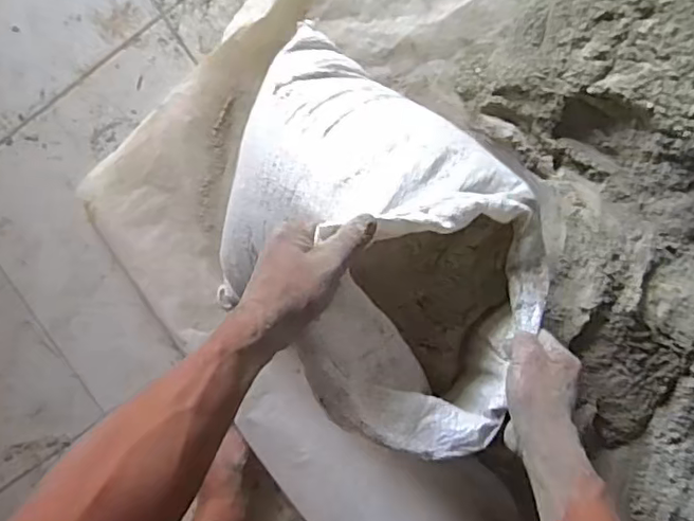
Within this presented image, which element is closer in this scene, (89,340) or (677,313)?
(677,313)

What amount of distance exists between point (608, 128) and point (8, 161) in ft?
2.630

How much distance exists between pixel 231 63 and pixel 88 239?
31.0 centimetres

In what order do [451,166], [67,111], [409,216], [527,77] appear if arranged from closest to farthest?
1. [409,216]
2. [451,166]
3. [527,77]
4. [67,111]

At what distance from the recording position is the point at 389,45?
0.805 meters

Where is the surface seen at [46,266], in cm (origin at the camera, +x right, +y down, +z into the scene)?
(-42.2, 0.8, 87.2)

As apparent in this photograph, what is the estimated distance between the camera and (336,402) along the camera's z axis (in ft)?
1.696

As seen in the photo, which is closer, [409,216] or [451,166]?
[409,216]

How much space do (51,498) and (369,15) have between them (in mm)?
682

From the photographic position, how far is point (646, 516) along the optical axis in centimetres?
83.3

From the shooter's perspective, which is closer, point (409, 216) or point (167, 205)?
point (409, 216)

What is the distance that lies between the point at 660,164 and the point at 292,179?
1.493ft

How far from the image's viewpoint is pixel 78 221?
85.6cm

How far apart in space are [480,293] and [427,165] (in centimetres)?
14.5

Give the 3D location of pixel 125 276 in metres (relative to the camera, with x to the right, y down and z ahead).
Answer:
(-0.302, 0.022, 0.849)

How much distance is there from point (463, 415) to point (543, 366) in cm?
8.3

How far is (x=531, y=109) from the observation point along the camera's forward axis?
30.81 inches

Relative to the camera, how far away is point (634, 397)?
81.5 centimetres

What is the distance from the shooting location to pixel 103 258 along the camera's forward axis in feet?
2.814

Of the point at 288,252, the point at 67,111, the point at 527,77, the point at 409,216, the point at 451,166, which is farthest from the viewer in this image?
the point at 67,111

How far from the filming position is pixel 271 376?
81.5 cm

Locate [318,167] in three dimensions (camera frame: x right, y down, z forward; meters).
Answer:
(-0.032, -0.105, 0.704)

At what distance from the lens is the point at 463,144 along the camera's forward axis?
70.3cm
